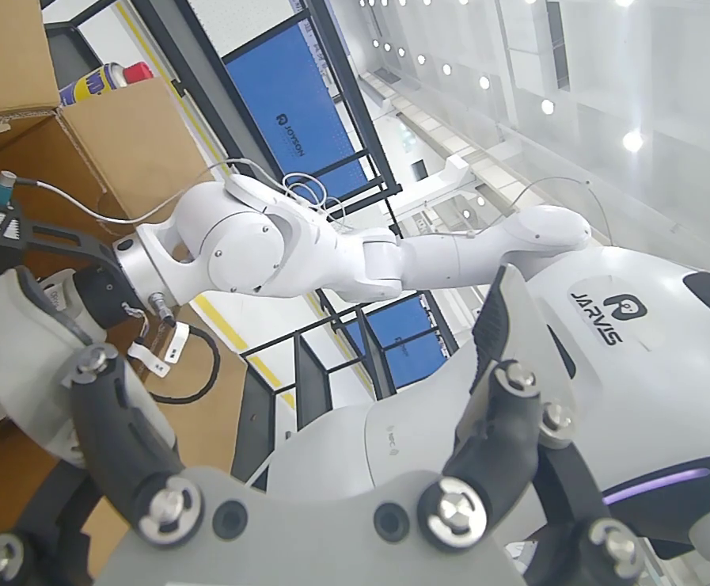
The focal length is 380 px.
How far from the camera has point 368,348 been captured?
1.701 meters

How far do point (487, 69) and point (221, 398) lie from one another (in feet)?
23.162

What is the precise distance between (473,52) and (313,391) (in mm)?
6451

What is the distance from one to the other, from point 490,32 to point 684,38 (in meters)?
2.544

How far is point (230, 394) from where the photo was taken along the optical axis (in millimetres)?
422

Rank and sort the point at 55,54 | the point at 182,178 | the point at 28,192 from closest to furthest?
the point at 28,192 → the point at 182,178 → the point at 55,54

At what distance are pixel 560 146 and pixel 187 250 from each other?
666.6cm

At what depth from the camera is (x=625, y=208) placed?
5130mm

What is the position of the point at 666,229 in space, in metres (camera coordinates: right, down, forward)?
(3.832, -0.779, 4.829)

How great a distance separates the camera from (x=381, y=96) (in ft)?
22.690

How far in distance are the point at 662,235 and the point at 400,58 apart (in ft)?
17.620

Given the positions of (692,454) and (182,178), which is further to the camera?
(182,178)

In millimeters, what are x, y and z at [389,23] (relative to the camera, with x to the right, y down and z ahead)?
(686, -5117, 6745)

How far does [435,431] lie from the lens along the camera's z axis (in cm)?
48.6

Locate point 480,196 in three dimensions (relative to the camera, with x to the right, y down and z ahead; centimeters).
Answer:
(208.8, -160.8, 642.8)

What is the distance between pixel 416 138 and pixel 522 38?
222.5cm

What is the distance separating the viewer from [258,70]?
8.138 feet

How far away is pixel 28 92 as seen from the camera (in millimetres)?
252

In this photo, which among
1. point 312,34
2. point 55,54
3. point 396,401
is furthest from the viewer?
point 312,34

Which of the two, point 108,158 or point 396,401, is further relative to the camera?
point 396,401

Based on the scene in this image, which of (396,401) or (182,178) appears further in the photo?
(396,401)

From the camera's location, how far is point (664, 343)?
35.6 centimetres

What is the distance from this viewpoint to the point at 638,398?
13.57 inches
